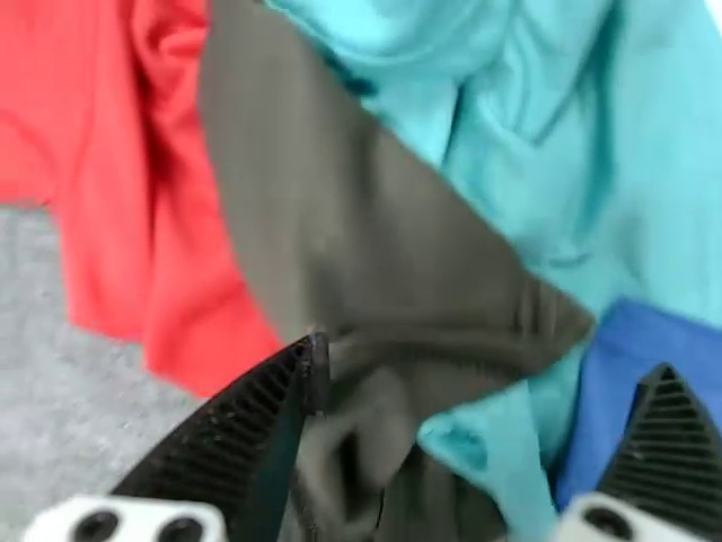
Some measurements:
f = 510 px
nearer to lens (the point at [175, 525] / the point at [710, 25]) - The point at [175, 525]
nearer to lens (the point at [296, 359] / the point at [191, 490]) - The point at [191, 490]
the point at [181, 474] observed depth - 8.3 centimetres
the point at [226, 469] observed depth - 8.5 centimetres
